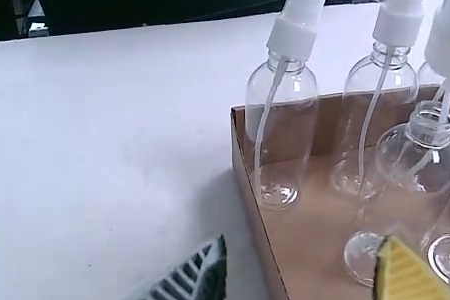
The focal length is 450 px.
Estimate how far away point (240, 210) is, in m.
0.314
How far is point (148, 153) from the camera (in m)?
0.354
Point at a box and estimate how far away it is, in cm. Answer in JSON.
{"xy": [302, 256], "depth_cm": 28.6}
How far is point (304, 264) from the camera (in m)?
0.282
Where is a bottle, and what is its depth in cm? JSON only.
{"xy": [282, 91], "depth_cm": 25.1}
